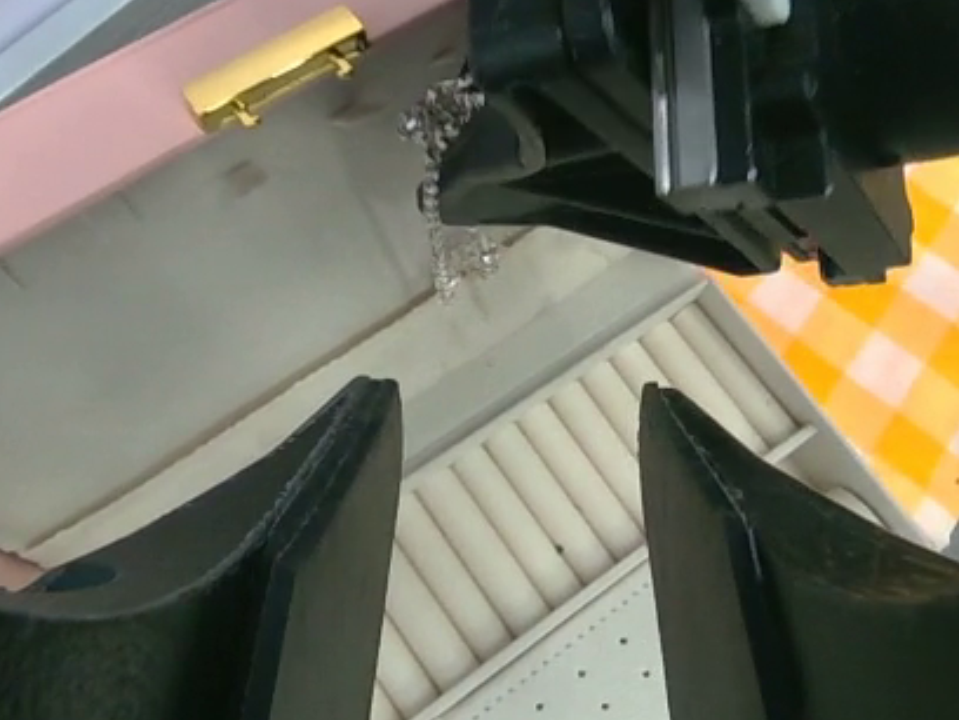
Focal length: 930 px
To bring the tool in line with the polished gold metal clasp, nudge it left.
